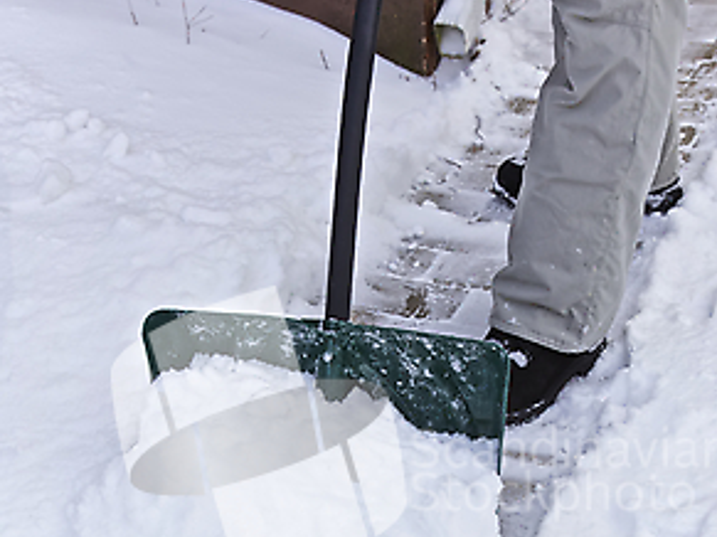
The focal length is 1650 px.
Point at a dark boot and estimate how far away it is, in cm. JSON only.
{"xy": [518, 171], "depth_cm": 267.8}
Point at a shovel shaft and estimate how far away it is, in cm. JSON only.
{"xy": [356, 126], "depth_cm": 200.7}
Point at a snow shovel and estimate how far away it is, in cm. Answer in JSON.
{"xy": [336, 341], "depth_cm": 195.8}
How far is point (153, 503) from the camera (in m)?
1.963
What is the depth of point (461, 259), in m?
2.596
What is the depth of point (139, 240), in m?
2.385
